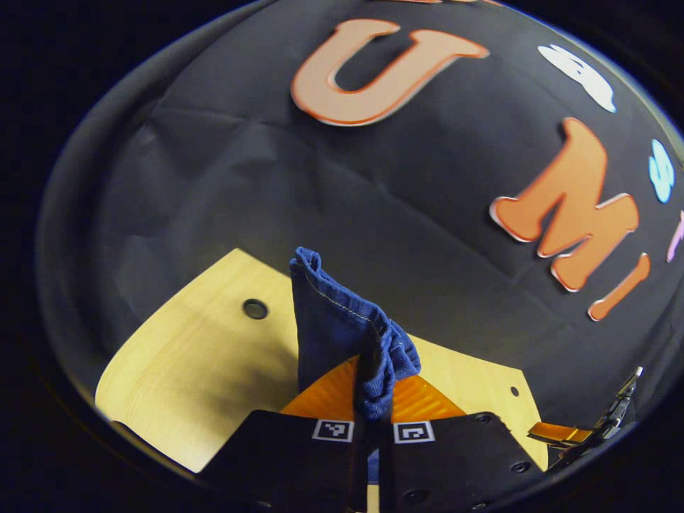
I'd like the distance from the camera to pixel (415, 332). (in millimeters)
About 580 millimeters.

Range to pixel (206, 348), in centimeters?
About 32.7 centimeters.

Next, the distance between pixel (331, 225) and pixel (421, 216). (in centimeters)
About 17.6 centimeters.

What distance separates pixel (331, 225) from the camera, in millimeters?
About 452 millimeters.

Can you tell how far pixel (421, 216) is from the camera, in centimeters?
About 38.3 centimeters.

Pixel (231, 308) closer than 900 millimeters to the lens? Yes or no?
Yes.

